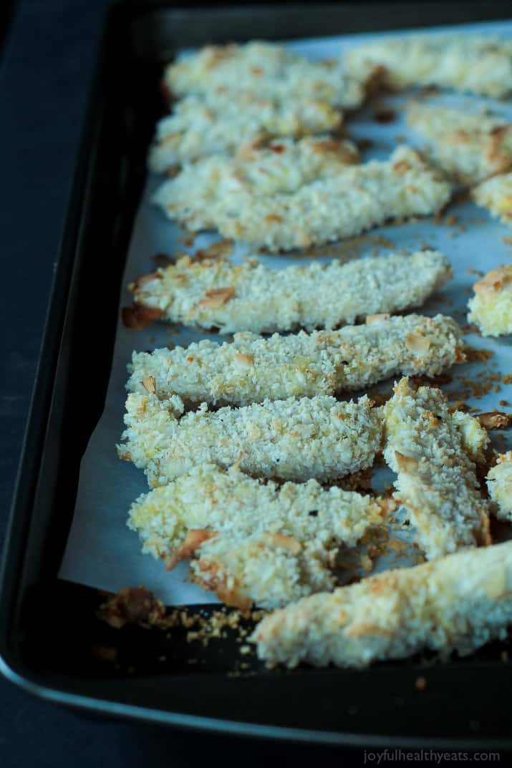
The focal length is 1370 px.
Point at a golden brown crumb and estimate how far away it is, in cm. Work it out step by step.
Position in the image: (132, 608)
Edges: (98, 611), (163, 606)
Apparent span = √((163 − 98)² + (611 − 606)²) = 65 px
Actual span ≈ 2.0 cm
Depth = focal length × actual span ÷ apparent span = 1370 × 2.0 ÷ 65 = 42.2 cm
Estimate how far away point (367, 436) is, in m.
0.475
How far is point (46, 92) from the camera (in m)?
0.686
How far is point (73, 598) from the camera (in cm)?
43.8
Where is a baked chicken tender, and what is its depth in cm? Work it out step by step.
Position in the image: (299, 361)
Edges: (128, 381), (460, 343)
Apparent span = √((460 − 128)² + (381 − 343)²) = 334 px
Actual span ≈ 12.4 cm
Depth = focal length × actual span ÷ apparent span = 1370 × 12.4 ÷ 334 = 50.9 cm
